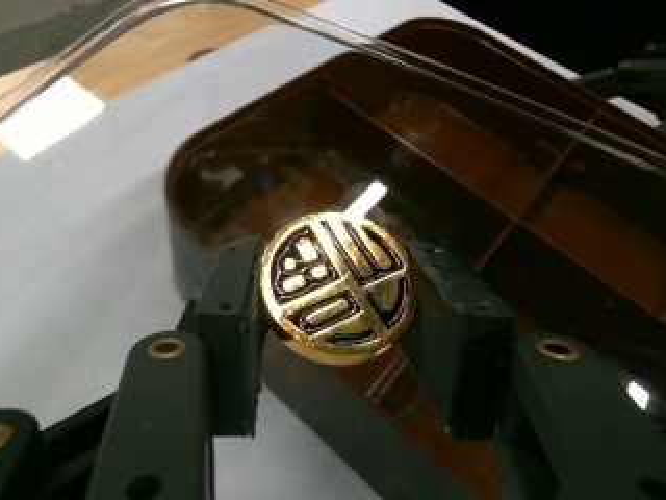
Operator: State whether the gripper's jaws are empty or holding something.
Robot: holding something
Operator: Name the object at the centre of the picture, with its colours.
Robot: a round gold and black button-like piece
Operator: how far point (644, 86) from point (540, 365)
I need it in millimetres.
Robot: 373
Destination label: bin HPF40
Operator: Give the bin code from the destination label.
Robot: HPF40
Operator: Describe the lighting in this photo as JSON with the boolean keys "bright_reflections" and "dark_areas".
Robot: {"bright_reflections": true, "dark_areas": true}
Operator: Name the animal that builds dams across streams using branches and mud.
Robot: beaver
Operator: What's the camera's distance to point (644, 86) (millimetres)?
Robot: 352
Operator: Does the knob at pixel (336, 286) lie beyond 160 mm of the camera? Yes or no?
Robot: No
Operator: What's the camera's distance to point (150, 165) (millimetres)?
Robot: 263
